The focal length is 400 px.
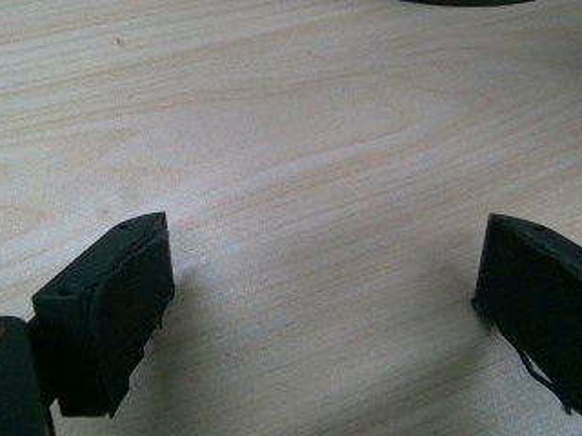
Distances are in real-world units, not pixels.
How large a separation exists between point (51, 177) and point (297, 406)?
0.097 meters

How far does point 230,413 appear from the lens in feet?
0.291

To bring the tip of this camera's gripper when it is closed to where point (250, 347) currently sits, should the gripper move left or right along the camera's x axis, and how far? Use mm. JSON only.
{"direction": "left", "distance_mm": 20}

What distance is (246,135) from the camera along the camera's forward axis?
127 mm

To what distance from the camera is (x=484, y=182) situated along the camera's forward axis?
0.119 m

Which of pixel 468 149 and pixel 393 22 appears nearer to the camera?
pixel 468 149

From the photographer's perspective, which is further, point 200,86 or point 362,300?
point 200,86

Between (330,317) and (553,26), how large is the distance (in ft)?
0.487

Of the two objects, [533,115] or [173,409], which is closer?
[173,409]

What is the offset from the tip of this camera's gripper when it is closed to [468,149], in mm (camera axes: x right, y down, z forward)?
(46, -29, 11)

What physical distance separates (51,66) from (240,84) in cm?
7.0

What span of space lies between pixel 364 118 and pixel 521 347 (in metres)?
0.082

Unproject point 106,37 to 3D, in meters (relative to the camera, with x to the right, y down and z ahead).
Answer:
(-0.071, -0.070, 0.151)

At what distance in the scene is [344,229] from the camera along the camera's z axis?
0.363 feet

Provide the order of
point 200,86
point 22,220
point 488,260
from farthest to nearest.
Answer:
point 200,86, point 22,220, point 488,260

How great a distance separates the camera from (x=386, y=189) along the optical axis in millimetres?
117

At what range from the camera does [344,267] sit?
105mm

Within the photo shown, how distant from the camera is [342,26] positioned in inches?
6.06

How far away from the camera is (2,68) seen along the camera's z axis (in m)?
0.143

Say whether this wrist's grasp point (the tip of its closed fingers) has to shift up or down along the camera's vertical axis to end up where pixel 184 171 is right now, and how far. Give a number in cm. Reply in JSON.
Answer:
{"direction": "up", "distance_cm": 2.2}

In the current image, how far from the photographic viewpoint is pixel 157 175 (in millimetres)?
120

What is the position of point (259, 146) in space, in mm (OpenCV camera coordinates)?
(-10, -23, 125)

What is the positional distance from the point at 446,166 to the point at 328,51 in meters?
0.063

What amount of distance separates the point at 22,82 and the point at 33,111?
1.6 cm

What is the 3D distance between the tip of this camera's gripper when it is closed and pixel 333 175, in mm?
22

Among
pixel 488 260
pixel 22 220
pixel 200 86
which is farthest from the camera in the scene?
pixel 200 86

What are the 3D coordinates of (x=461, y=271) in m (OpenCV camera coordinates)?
(0.045, 0.014, 0.105)
